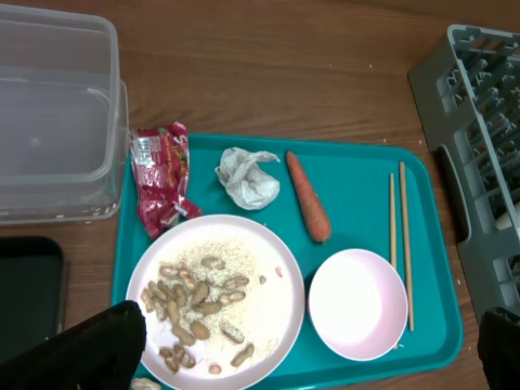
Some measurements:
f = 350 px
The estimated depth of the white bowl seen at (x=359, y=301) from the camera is 431 mm.
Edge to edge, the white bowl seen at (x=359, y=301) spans 114 mm.
